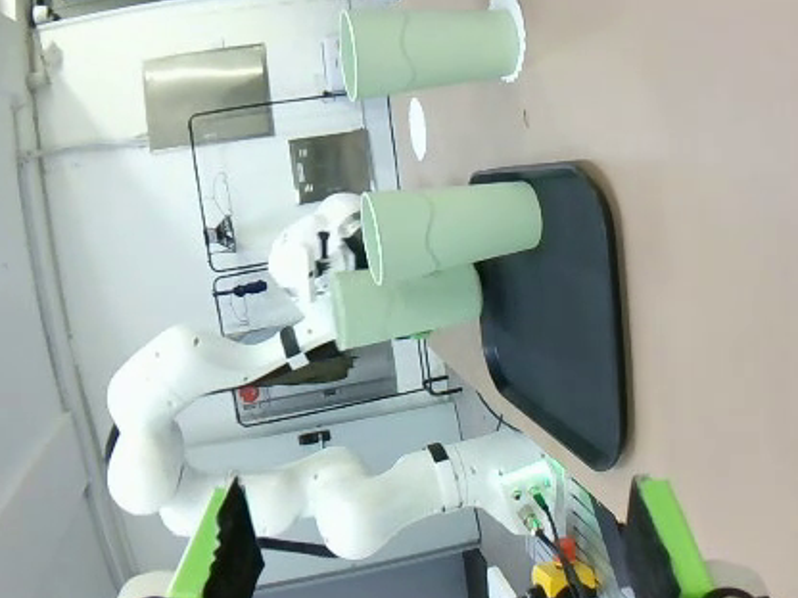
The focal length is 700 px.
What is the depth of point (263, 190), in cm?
420.7
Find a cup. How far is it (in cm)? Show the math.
Location: (419, 232)
Edge pixels: (448, 188), (456, 265)
Span in the image = √((456 − 448)² + (265 − 188)²) = 77 px
Actual span ≈ 7.0 cm
Distance = focal length × actual span ÷ span in the image = 700 × 7.0 ÷ 77 = 63.6 cm
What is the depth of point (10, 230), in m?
3.37
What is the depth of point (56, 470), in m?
3.55
